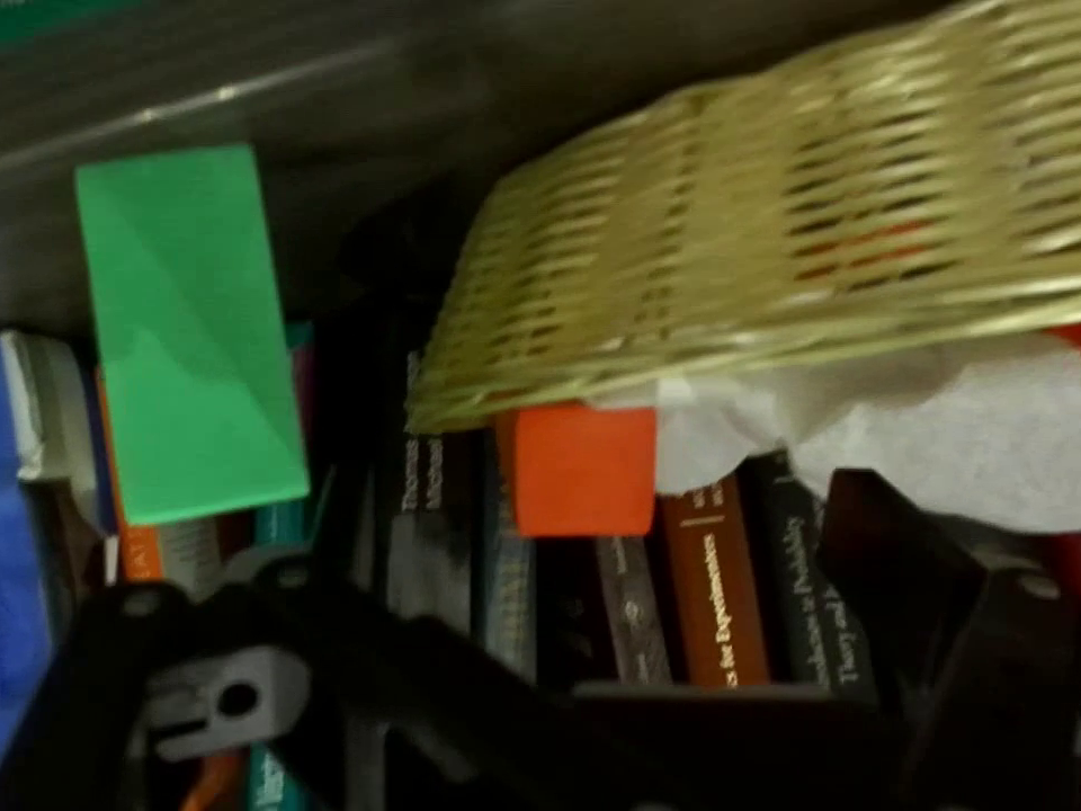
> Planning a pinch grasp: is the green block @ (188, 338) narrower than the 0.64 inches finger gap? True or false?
False.
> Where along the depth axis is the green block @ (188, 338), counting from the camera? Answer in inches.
6.5
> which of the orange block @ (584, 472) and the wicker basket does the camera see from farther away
orange block
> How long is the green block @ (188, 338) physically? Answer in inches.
3.0
